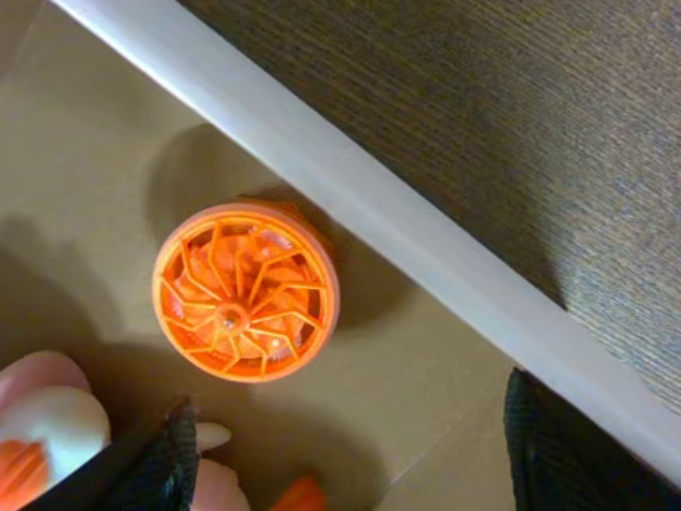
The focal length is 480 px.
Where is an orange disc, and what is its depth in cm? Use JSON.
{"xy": [245, 282], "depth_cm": 13.0}
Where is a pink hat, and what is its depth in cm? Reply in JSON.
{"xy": [43, 369], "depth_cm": 14.5}
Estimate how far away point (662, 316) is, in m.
0.151
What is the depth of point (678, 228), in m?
0.143
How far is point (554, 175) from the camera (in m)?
0.141
